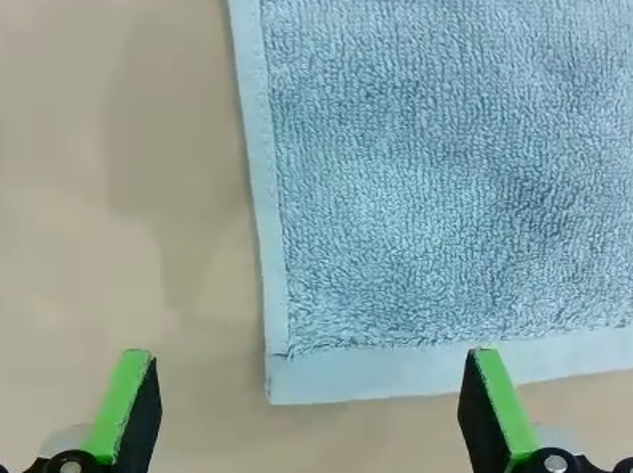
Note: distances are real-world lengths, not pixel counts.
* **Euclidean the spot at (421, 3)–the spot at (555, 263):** 0.09 m
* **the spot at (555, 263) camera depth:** 0.17 m
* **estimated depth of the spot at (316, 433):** 0.19 m
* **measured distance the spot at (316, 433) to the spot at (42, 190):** 0.12 m
